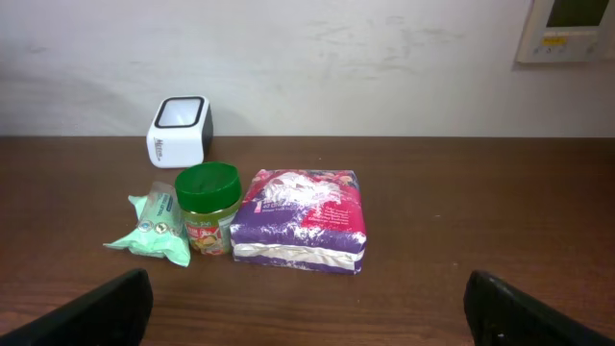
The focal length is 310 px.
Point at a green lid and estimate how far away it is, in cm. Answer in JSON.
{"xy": [208, 185], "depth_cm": 31.1}
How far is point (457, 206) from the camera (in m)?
0.415
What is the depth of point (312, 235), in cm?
29.2
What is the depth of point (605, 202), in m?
0.414
